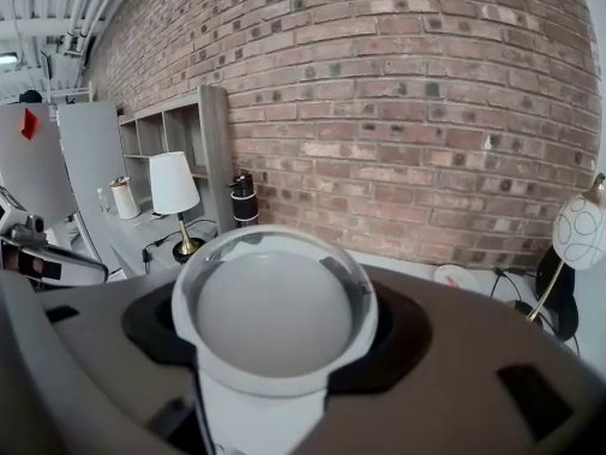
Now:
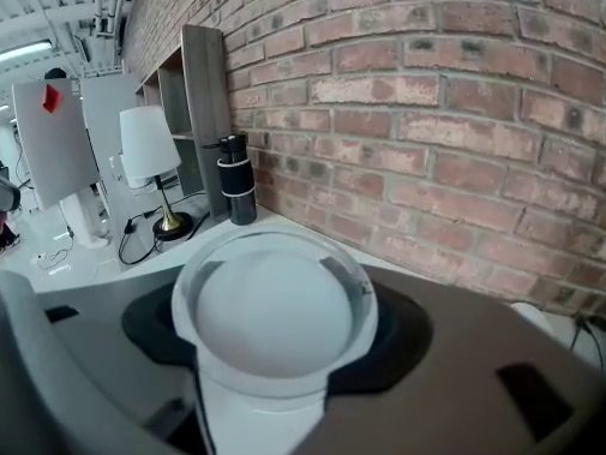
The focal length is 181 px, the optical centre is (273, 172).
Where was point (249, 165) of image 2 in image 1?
[255, 196]
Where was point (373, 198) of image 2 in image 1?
[342, 212]
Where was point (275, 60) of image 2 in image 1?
[274, 123]
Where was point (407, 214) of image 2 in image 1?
[362, 219]
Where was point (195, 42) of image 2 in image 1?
[208, 99]
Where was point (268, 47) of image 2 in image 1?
[268, 112]
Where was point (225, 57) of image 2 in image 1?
[228, 110]
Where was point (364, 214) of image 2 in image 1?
[337, 222]
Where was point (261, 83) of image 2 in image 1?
[261, 137]
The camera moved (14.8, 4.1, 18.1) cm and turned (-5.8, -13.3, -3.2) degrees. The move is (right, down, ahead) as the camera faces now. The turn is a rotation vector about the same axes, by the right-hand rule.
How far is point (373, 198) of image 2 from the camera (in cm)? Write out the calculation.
Same point in image 1: (342, 212)
Lens distortion: too large to triangulate
Depth ≈ 32.9 cm
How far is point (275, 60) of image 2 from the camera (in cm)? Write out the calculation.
Same point in image 1: (274, 123)
Lens distortion: too large to triangulate
Depth ≈ 38.8 cm
